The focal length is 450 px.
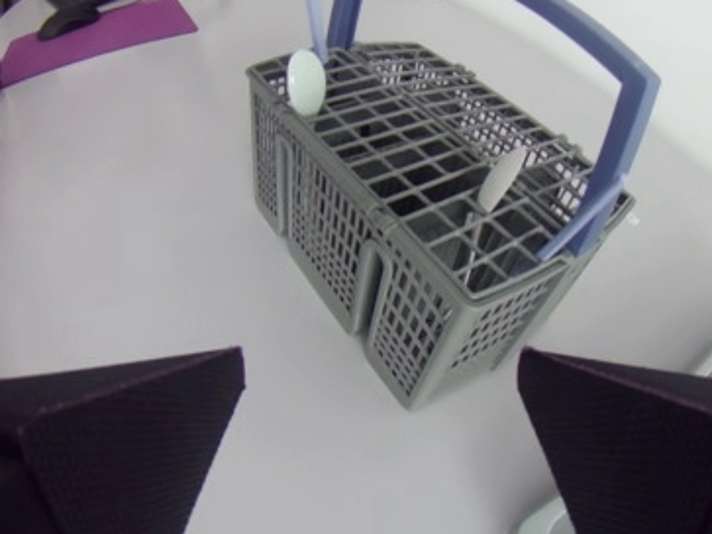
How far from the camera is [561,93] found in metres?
0.589

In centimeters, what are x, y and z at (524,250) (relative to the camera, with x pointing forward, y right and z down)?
(18.3, 7.2, -0.7)

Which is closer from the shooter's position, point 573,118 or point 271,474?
point 271,474

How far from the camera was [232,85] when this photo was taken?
19.10 inches

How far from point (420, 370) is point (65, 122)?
0.467 meters

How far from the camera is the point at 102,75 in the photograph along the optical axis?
0.488 metres

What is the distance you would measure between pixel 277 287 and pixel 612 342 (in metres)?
0.257

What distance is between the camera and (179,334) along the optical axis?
273mm

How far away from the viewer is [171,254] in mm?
315

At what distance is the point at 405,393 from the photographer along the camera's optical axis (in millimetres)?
248

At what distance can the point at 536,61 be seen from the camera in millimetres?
663

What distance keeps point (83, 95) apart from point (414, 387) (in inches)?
20.34

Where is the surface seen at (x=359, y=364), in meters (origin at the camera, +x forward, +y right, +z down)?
(0.276, 0.002, 0.061)

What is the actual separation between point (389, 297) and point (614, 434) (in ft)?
0.529

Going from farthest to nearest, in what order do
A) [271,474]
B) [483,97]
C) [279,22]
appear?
[279,22] → [483,97] → [271,474]

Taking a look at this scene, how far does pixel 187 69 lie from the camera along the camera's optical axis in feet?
1.666

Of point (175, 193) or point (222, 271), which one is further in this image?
point (175, 193)

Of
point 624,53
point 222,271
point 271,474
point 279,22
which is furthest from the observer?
point 279,22

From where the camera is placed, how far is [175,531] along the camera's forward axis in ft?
0.231

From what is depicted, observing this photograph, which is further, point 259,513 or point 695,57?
point 695,57

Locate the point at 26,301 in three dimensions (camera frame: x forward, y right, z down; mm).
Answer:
(269, -249, 29)

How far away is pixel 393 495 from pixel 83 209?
0.329 m

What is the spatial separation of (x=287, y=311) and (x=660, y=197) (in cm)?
45.0
